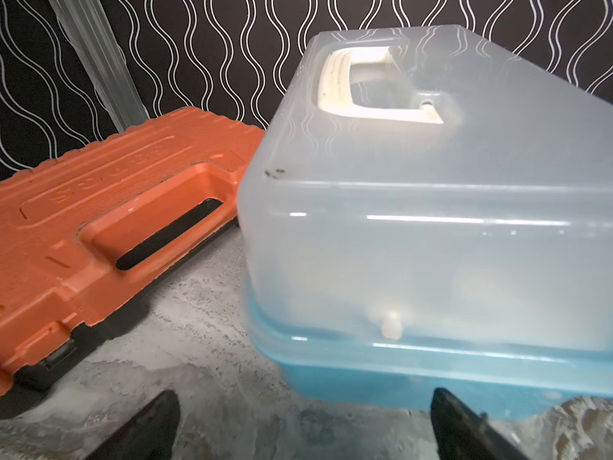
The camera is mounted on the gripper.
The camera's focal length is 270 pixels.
* **TCP correction for the white handle:** Right by 0.01 metres, up by 0.08 metres.
* **fingertip approach offset of the white handle:** 0.08 metres.
